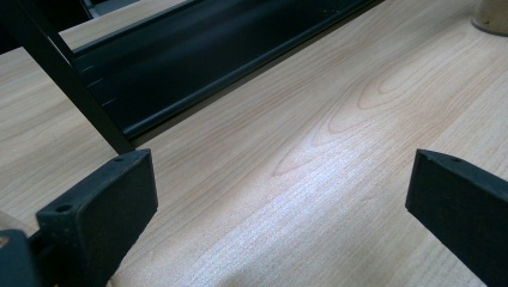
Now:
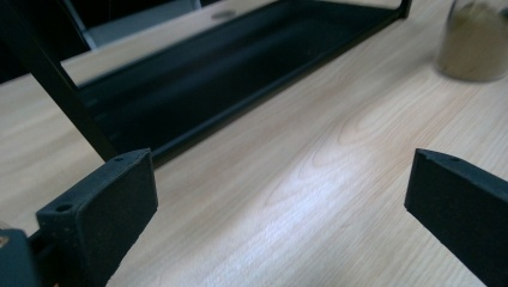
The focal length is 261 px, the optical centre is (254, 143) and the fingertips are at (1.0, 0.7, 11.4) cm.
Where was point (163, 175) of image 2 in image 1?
[160, 142]
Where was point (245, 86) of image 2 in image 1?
[252, 47]
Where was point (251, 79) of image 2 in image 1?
[259, 40]
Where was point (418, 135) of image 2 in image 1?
[455, 97]
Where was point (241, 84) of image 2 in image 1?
[249, 45]
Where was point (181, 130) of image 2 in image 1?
[181, 95]
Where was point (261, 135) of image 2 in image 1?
[270, 99]
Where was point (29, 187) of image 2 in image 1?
[20, 155]
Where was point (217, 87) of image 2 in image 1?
[222, 49]
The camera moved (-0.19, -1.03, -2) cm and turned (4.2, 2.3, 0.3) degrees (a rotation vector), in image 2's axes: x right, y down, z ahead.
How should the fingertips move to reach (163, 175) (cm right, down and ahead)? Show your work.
In image 1: (160, 142)
Lens distortion: small
With the camera's turn undone = (160, 142) rotated by (-4.2, -2.3, -0.3) degrees = (148, 162)
Parallax in x = 148 - 163 = -15 px
Pixels from centre = 148 - 254 = -106 px
Depth = (focal length · move right - pixels from centre · move ahead) / parallax = (261 · (-0.19) - (-106) · (-2)) / (-15) = (-49.59 - 212) / (-15) = -261.59 / (-15) = 17.4 cm
Right of the camera = (x - centre x) · depth / focal length = (163 - 254) · 17.4 / 261 = -6.1 cm
Down from the camera = (y - centre y) · depth / focal length = (175 - 143) · 17.4 / 261 = 2.1 cm
Offset = (right, down, depth) - fingertips = (-6.1, 2.1, 17.4) - (1.0, 0.7, 11.4) = (-7.1, 1.4, 6.0) cm
Between the fingers? no
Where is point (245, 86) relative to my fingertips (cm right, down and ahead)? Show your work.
In image 1: (252, 47)
Lens distortion: small
With the camera's turn undone = (252, 47) rotated by (-4.2, -2.3, -0.3) degrees = (241, 68)
Parallax in y = 68 - 86 = -18 px
Pixels from centre = 68 - 143 = -75 px
Depth = (focal length · move down - pixels from centre · move ahead) / parallax = (261 · (-1.03) - (-75) · (-2)) / (-18) = (-268.83 - 150) / (-18) = -418.83 / (-18) = 23.3 cm
Right of the camera = (x - centre x) · depth / focal length = (245 - 254) · 23.3 / 261 = -0.8 cm
Down from the camera = (y - centre y) · depth / focal length = (86 - 143) · 23.3 / 261 = -5.1 cm
Offset = (right, down, depth) - fingertips = (-0.8, -5.1, 23.3) - (1.0, 0.7, 11.4) = (-1.8, -5.8, 11.9) cm
Between the fingers? no
